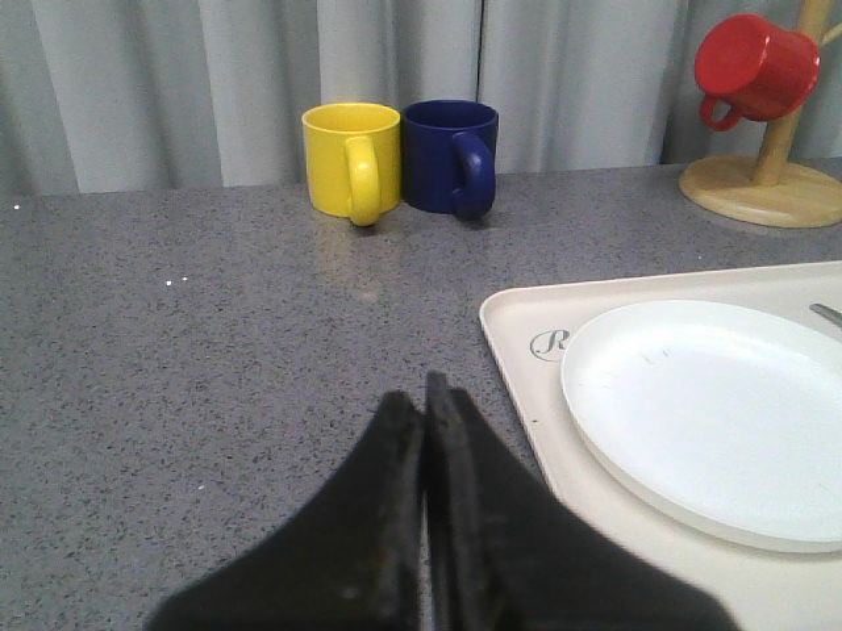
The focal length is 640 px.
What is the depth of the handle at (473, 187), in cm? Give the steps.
Actual span ≈ 7.0 cm
Edge pixels: (473, 217), (474, 135)
Span in the image = √((474 - 473)² + (217 - 135)²) = 82 px
Distance from the camera = focal length × actual span / span in the image = 640 × 7.0 / 82 = 54.6 cm
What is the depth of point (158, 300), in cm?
46.5
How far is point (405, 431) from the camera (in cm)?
10.1
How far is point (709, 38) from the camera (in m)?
0.530
